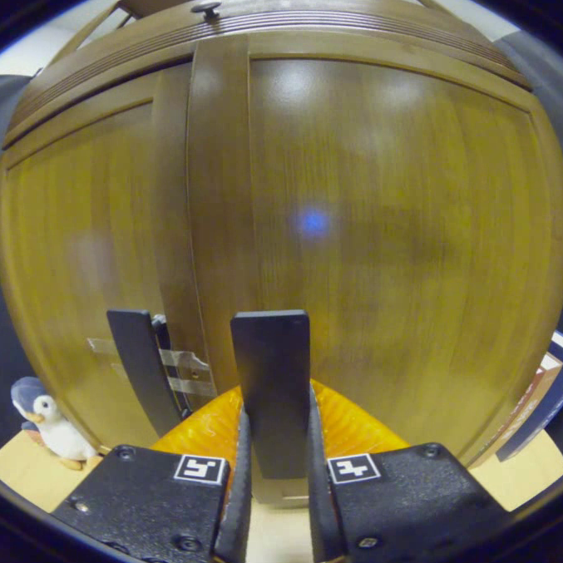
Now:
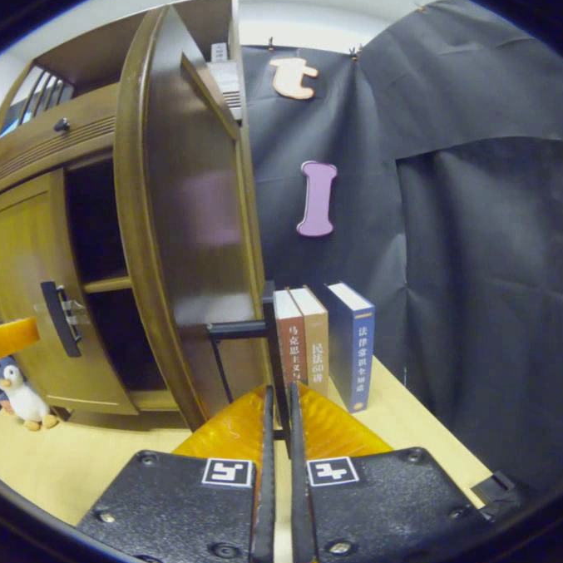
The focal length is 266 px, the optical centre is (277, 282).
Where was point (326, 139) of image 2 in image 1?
hidden
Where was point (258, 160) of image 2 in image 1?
hidden
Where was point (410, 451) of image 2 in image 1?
on the gripper
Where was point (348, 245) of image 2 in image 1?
hidden
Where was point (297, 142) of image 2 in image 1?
hidden
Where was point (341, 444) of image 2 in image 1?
on the gripper
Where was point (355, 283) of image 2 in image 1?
hidden
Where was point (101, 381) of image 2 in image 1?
hidden
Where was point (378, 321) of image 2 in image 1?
hidden
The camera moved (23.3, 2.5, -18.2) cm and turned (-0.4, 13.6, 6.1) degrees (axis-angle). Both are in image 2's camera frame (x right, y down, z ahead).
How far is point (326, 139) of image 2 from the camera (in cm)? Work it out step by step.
Same point in image 1: hidden, so can't triangulate
Depth by eye ≈ 88.2 cm
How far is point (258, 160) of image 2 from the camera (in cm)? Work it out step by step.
Same point in image 1: hidden, so can't triangulate
Depth by eye ≈ 89.6 cm
